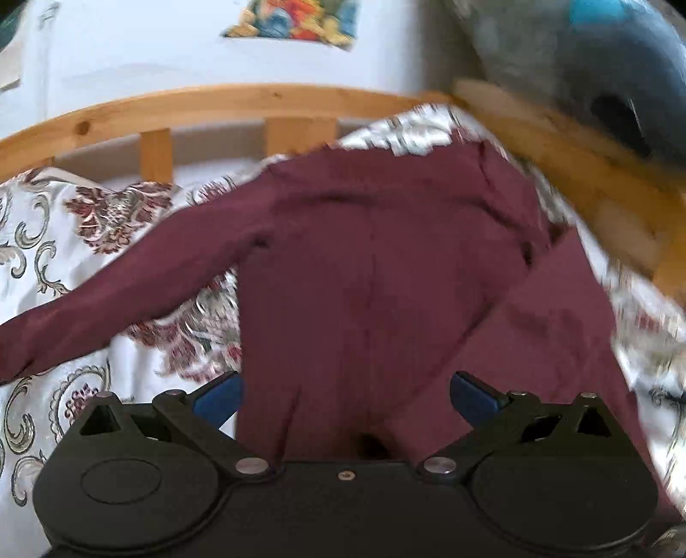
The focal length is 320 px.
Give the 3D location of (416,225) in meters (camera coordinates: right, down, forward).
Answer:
(0.073, -0.073, 0.323)

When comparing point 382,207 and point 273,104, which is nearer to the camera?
point 382,207

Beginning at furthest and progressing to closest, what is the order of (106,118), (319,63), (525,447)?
(319,63) > (106,118) > (525,447)

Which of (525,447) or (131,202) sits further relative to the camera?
(131,202)

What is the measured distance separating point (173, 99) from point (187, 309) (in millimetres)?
300

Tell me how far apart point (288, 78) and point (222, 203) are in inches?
11.12

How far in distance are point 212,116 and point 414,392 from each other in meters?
0.42

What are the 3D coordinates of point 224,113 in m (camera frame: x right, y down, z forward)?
(-0.170, -0.253, 0.369)

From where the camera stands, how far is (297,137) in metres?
0.45

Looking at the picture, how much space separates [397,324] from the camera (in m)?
0.26

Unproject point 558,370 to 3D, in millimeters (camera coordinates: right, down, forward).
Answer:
(185, 65, 229)

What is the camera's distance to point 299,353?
223 mm

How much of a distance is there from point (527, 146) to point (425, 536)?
0.57 metres

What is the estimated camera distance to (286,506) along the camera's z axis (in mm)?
48

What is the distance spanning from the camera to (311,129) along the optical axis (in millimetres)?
448

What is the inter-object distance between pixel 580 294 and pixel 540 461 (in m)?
0.31

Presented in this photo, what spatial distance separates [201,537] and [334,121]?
1.724ft

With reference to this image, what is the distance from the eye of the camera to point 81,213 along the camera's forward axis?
28.5 cm

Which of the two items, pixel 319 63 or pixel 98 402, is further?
pixel 319 63

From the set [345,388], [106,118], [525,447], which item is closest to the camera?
[525,447]

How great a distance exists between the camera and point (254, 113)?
39.0 cm

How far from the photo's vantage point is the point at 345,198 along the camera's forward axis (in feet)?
1.08

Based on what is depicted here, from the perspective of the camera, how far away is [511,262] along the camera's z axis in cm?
31.2
